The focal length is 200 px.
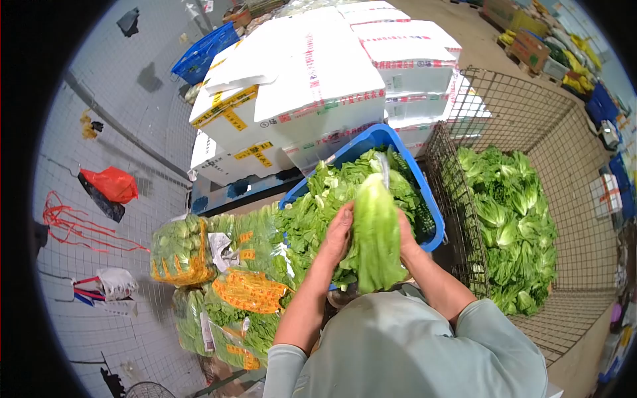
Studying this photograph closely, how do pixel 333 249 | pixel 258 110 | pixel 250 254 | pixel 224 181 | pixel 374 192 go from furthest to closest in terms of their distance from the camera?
pixel 224 181 > pixel 250 254 > pixel 258 110 > pixel 333 249 > pixel 374 192

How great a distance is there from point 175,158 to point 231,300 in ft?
6.487

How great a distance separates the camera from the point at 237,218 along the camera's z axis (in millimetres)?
1168

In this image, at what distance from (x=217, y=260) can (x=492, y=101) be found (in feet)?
5.891

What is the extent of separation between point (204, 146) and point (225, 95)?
28.59 inches

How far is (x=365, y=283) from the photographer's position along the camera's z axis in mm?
356

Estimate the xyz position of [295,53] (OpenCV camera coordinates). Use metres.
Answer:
(-0.235, -0.734, 0.704)

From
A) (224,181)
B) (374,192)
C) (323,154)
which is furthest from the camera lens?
(224,181)

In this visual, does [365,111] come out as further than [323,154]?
No

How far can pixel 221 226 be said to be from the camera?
3.774ft

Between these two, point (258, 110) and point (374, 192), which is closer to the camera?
point (374, 192)

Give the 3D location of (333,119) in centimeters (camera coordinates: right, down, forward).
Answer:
(-4.8, -34.5, 70.1)

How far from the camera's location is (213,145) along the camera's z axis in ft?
3.818

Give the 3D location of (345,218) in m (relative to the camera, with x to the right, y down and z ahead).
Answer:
(-0.002, 0.011, 0.404)

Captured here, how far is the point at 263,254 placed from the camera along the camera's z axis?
40.50 inches

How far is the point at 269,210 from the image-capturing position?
1.107 metres

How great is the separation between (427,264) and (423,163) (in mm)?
1145

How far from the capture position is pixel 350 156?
79.3 centimetres

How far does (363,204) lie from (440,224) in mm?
308

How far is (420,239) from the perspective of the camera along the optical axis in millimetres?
744

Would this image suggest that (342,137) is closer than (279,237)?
Yes

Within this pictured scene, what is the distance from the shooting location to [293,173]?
1463mm

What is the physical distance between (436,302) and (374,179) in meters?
0.293
